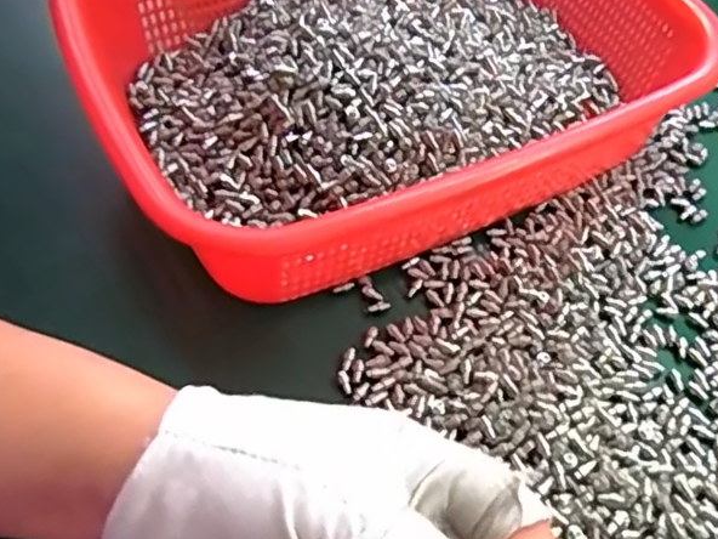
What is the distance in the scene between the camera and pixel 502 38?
41.3cm

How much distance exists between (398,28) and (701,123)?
18.4 centimetres

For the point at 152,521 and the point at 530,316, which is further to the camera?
the point at 530,316

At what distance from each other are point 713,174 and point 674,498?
0.189m

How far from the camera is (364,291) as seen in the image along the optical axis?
12.88 inches

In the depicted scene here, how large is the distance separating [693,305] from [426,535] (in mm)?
202

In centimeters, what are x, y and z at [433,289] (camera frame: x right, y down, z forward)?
(3.4, 0.9, 32.9)

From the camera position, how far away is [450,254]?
1.118ft

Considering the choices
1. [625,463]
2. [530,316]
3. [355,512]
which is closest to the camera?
[355,512]

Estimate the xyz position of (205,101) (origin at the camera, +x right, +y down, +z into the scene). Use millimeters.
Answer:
(-75, -84, 366)

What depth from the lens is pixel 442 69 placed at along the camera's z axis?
36.1 cm

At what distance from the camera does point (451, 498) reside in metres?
0.213

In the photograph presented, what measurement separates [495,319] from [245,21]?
206 millimetres

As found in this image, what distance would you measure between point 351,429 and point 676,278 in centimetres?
19.8

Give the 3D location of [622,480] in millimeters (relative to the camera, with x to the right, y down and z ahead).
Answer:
(101, 80, 274)

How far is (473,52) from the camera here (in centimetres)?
38.1

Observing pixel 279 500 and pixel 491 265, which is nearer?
pixel 279 500

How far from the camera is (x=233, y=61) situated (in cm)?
37.1

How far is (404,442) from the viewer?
21.8cm

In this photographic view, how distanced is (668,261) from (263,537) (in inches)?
9.35

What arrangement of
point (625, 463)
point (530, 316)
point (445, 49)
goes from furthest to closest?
point (445, 49) → point (530, 316) → point (625, 463)

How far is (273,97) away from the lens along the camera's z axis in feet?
1.133

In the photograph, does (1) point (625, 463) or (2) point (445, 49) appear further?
(2) point (445, 49)
